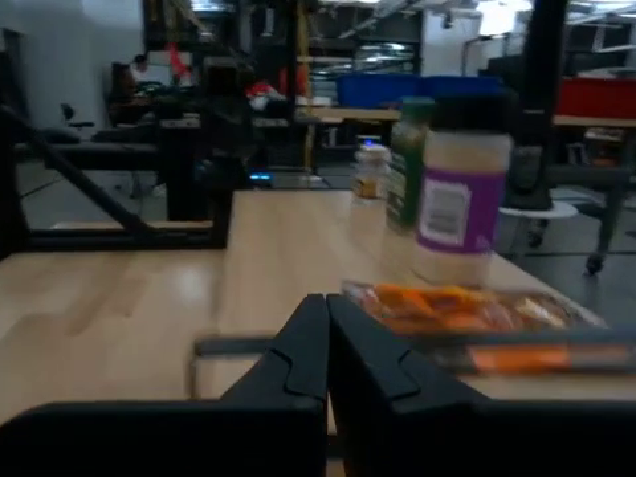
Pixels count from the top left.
**Question:** How far away from the viewer does the spot at (x=563, y=337) sit?
A: 1066 mm B: 324 mm C: 179 mm D: 588 mm
**Answer:** C

**Question:** So which is further, the spot at (x=163, y=298) or the spot at (x=64, y=252)?
A: the spot at (x=64, y=252) B: the spot at (x=163, y=298)
**Answer:** A

**Question:** closest to cam between the spot at (x=616, y=355) and the spot at (x=481, y=249)?
A: the spot at (x=481, y=249) B: the spot at (x=616, y=355)
**Answer:** B

**Question:** how far away is the spot at (x=433, y=122) from the camera in this shot
A: 117 mm B: 254 mm
**Answer:** B

**Question:** Camera-to-spot at (x=237, y=109) range?
A: 274 mm B: 133 mm C: 563 mm D: 65 mm
**Answer:** C

